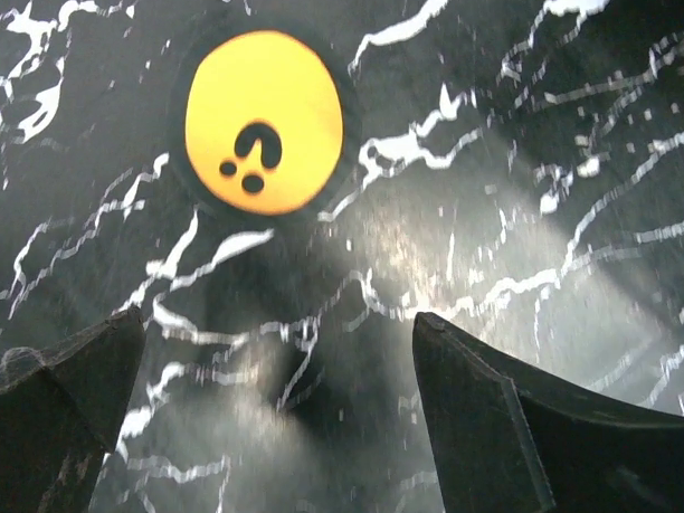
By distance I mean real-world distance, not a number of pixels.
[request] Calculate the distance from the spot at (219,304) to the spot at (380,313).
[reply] Somewhere around 67 mm.
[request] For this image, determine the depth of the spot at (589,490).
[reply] Depth: 64 mm.
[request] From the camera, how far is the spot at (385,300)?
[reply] Looks like 201 mm.
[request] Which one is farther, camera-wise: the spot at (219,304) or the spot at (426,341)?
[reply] That would be the spot at (219,304).
